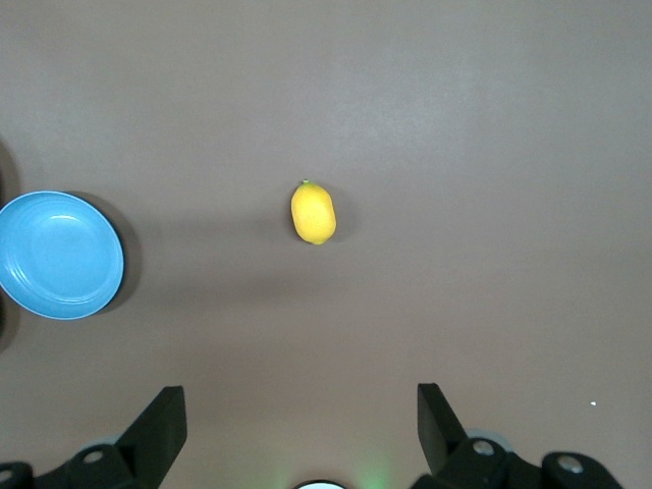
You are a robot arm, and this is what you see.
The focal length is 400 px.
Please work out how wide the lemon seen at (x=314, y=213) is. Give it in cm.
6.0 centimetres.
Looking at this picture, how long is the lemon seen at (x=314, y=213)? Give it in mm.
95 millimetres.
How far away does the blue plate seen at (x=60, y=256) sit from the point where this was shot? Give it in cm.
60.1 centimetres.
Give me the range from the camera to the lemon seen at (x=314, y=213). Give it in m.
0.543 metres.
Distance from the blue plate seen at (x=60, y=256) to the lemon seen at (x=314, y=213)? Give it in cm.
40.1 centimetres.
